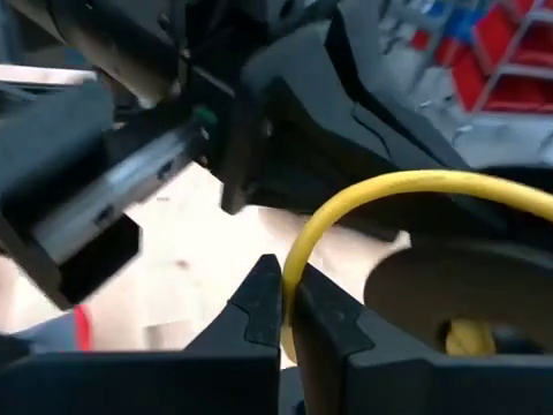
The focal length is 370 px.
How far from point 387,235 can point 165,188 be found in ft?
0.808

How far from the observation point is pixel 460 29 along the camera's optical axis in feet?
9.303

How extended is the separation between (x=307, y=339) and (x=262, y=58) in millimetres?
65

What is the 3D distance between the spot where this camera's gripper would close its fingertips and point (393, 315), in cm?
4.6

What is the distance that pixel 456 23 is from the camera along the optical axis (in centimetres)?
286.3

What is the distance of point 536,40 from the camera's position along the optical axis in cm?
264.7

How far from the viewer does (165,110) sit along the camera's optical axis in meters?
0.104

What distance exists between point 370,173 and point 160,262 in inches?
9.94

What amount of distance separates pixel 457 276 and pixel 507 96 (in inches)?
126.21

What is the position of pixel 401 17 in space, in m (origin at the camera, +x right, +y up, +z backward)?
(1.063, 1.621, -3.250)

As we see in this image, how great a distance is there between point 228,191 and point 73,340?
0.567ft

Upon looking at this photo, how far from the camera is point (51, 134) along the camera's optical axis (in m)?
0.065

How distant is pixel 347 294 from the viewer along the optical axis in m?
0.082

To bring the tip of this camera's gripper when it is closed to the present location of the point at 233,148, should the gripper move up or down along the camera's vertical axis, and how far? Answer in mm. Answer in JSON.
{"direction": "up", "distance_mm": 35}

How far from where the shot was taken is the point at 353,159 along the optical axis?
103mm

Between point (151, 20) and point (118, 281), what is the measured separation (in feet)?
0.769

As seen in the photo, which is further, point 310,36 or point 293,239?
point 293,239

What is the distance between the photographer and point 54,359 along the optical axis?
1.29 inches

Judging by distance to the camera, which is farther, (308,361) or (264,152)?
(264,152)

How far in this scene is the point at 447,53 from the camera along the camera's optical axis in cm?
294.8

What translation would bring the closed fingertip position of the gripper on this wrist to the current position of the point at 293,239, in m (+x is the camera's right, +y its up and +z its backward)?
(0.014, -0.013, -0.274)

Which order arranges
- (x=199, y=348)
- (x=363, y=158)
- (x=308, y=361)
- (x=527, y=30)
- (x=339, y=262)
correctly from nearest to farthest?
(x=199, y=348) < (x=308, y=361) < (x=363, y=158) < (x=339, y=262) < (x=527, y=30)

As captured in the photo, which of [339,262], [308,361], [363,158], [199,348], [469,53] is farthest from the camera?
[469,53]

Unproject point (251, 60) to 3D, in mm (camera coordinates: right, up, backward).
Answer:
(-6, 34, -86)

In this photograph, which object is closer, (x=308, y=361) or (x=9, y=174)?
(x=9, y=174)

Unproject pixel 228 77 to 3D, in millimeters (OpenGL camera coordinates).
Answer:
(-13, 34, -96)

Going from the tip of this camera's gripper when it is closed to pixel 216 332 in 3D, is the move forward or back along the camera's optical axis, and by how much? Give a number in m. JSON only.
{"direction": "back", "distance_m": 0.047}
